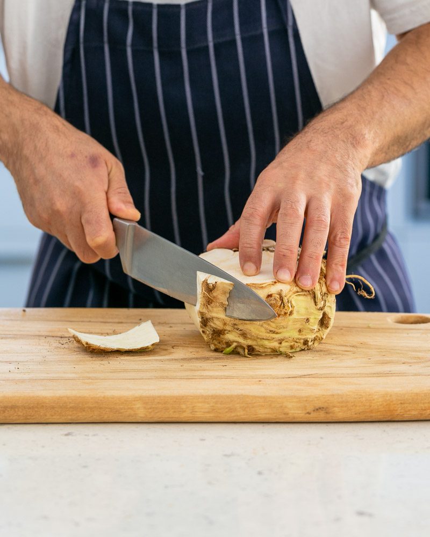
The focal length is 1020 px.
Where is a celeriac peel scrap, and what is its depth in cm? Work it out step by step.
Location: (120, 340)
Endpoints: (77, 341), (159, 338)
Size in pixels = √((159 − 77)² + (341 − 338)²) = 82 px
Physical size ≈ 7.4 cm
Depth = focal length × physical size ÷ size in pixels = 1020 × 7.4 ÷ 82 = 92.0 cm
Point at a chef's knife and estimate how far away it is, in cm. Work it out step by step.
Location: (179, 271)
Endpoints: (115, 234), (271, 318)
Size in pixels = √((271 − 115)² + (318 − 234)²) = 177 px
Physical size ≈ 16.4 cm
Depth = focal length × physical size ÷ size in pixels = 1020 × 16.4 ÷ 177 = 94.5 cm
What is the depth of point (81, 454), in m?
0.744
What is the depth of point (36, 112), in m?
1.008
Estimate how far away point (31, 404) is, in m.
0.797
